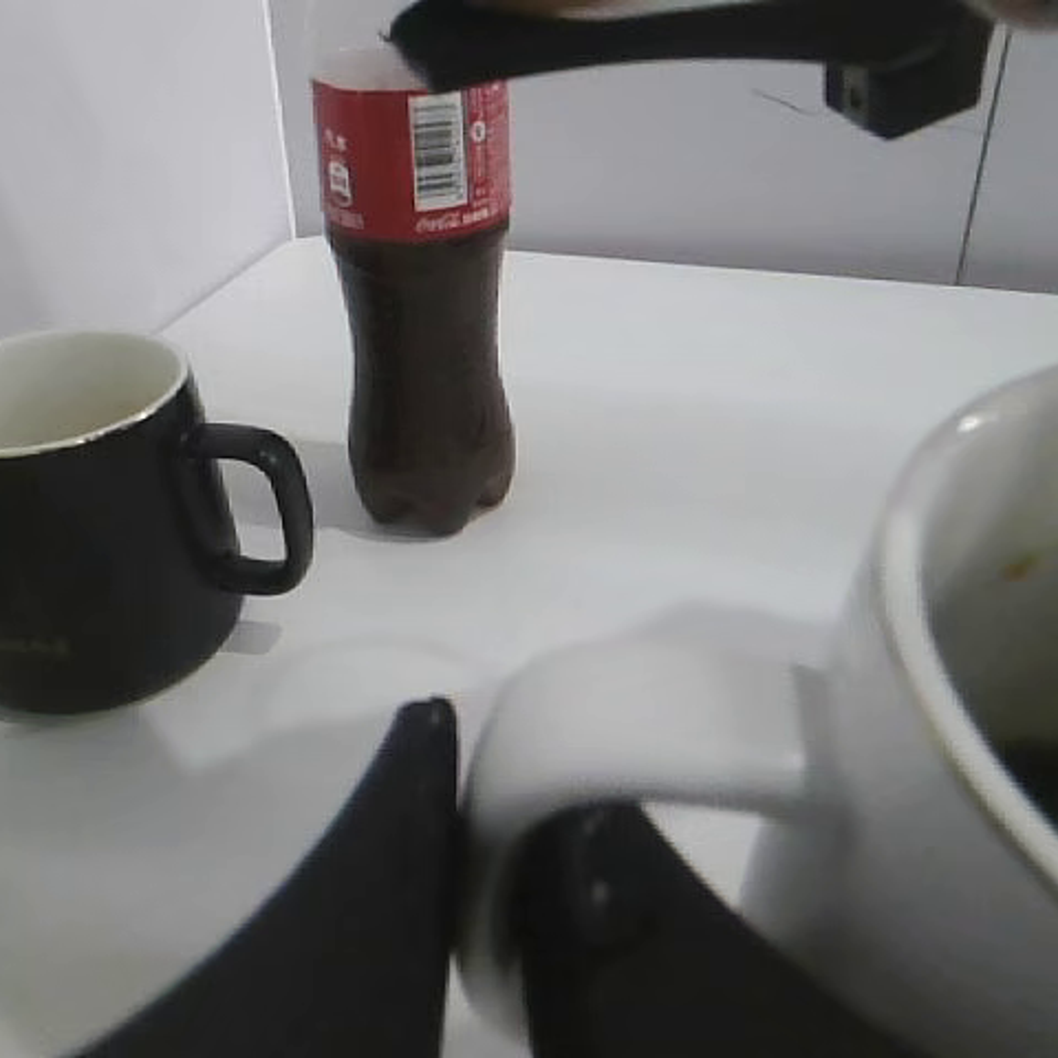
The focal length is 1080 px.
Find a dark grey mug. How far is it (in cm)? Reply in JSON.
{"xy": [69, 519], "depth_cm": 29.2}
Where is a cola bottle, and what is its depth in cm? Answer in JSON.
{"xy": [422, 309], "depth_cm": 35.4}
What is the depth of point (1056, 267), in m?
0.602
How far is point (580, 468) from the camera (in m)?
0.437
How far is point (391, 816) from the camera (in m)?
0.091
